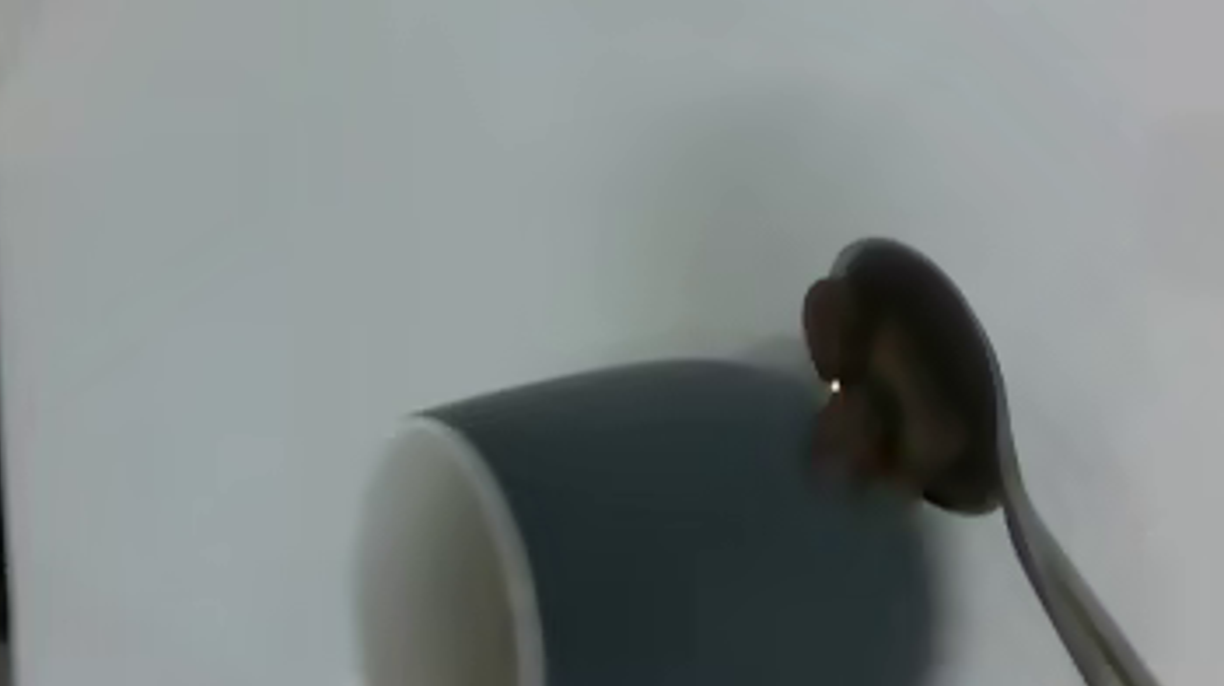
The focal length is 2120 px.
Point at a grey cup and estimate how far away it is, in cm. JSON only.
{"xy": [641, 628], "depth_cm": 36.2}
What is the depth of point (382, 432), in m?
0.614
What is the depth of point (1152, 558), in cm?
35.0
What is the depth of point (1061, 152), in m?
0.361
